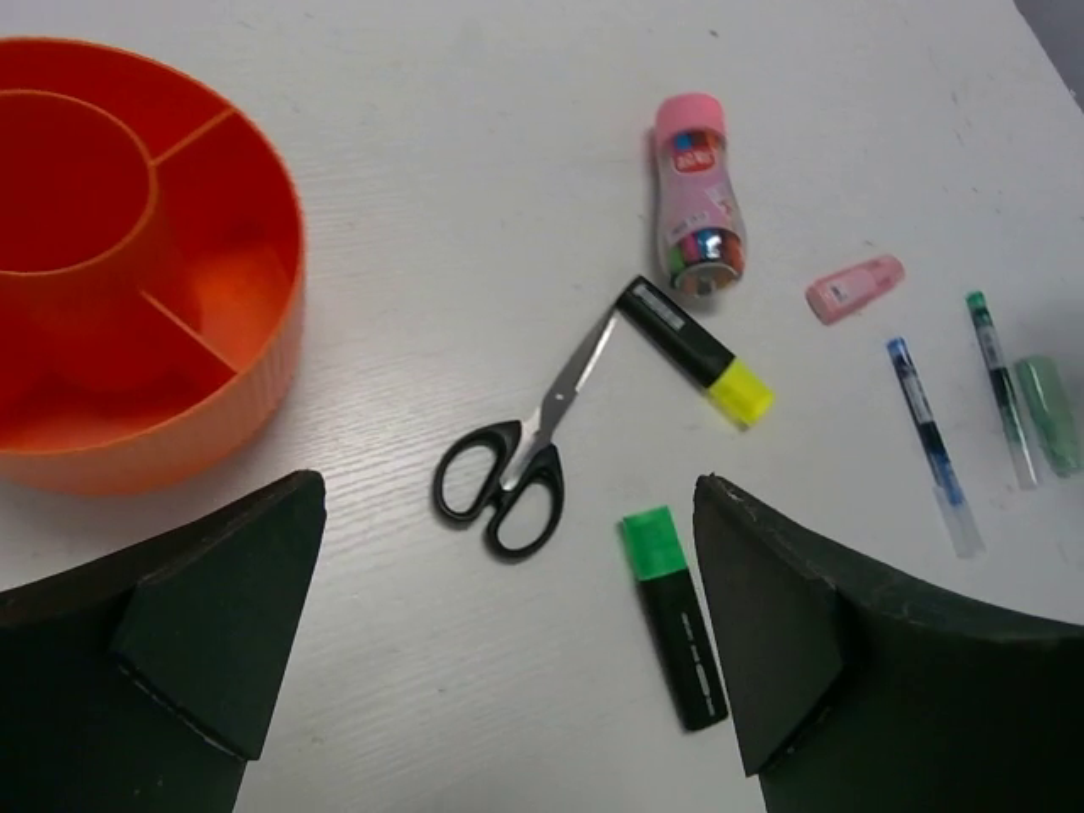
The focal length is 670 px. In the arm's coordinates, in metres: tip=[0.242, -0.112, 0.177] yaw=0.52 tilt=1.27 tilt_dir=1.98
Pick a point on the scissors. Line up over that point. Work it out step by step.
Scissors: pixel (520, 444)
Going straight down, the gripper lands at: (398, 576)
Gap right in the picture: about 0.055 m
Gap up in the picture: about 0.066 m
Picture right, in the arm's axes = (cos(yaw), sin(yaw)) = (cos(0.52), sin(0.52)) = (0.868, 0.497)
Picture up, in the arm's axes = (-sin(yaw), cos(yaw)) = (-0.497, 0.868)
Move = gap right * picture right + gap up * picture up = 0.055 * (0.868, 0.497) + 0.066 * (-0.497, 0.868) = (0.015, 0.085) m
New position = tip + move = (0.242, -0.112) + (0.015, 0.085) = (0.257, -0.027) m
Length of the move = sqrt(0.015^2 + 0.085^2) = 0.086 m
Lined up before the move (within 0.02 m)? 0.086 >= 0.02, so no
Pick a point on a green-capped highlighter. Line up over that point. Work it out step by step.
Green-capped highlighter: pixel (652, 546)
Going straight down, the gripper lands at: (398, 576)
Gap right in the picture: about 0.120 m
Gap up in the picture: about 0.018 m
Picture right, in the arm's axes = (cos(yaw), sin(yaw)) = (cos(0.52), sin(0.52)) = (0.868, 0.497)
Picture up, in the arm's axes = (-sin(yaw), cos(yaw)) = (-0.497, 0.868)
Move = gap right * picture right + gap up * picture up = 0.120 * (0.868, 0.497) + 0.018 * (-0.497, 0.868) = (0.095, 0.075) m
New position = tip + move = (0.242, -0.112) + (0.095, 0.075) = (0.337, -0.037) m
Length of the move = sqrt(0.095^2 + 0.075^2) = 0.121 m
Lined up before the move (within 0.02 m)? 0.121 >= 0.02, so no
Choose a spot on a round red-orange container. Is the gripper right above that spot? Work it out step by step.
Round red-orange container: pixel (153, 241)
Going straight down, the gripper lands at: (398, 576)
Gap right in the picture: about -0.098 m
Gap up in the picture: about 0.085 m
Picture right, in the arm's axes = (cos(yaw), sin(yaw)) = (cos(0.52), sin(0.52)) = (0.868, 0.497)
Picture up, in the arm's axes = (-sin(yaw), cos(yaw)) = (-0.497, 0.868)
Move = gap right * picture right + gap up * picture up = -0.098 * (0.868, 0.497) + 0.085 * (-0.497, 0.868) = (-0.127, 0.025) m
New position = tip + move = (0.242, -0.112) + (-0.127, 0.025) = (0.115, -0.087) m
Length of the move = sqrt((-0.127)^2 + 0.025^2) = 0.129 m
Lined up (within 0.02 m)? 0.129 >= 0.02, so no
